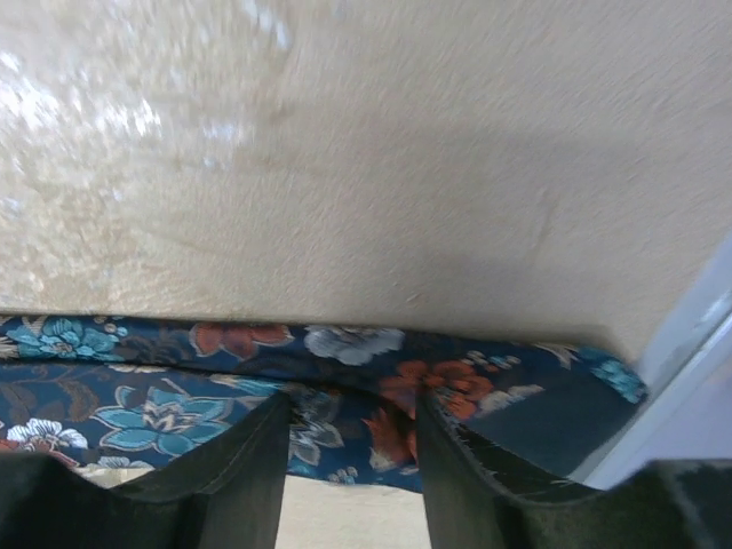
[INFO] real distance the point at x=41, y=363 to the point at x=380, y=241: 10.8 centimeters
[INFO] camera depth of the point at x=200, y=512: 6.3 centimeters
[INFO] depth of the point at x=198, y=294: 13.4 centimeters
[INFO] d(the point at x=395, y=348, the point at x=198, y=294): 5.6 centimeters
